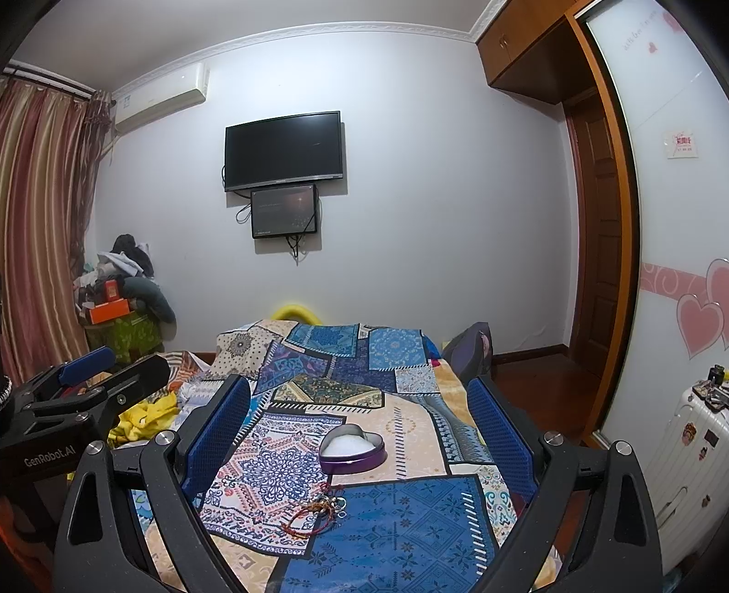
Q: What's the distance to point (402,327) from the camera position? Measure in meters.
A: Roughly 1.76 m
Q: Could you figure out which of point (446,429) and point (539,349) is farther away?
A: Point (539,349)
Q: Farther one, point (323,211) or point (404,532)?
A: Point (323,211)
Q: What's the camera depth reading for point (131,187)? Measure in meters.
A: Roughly 1.45 m
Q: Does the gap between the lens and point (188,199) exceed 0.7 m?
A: Yes
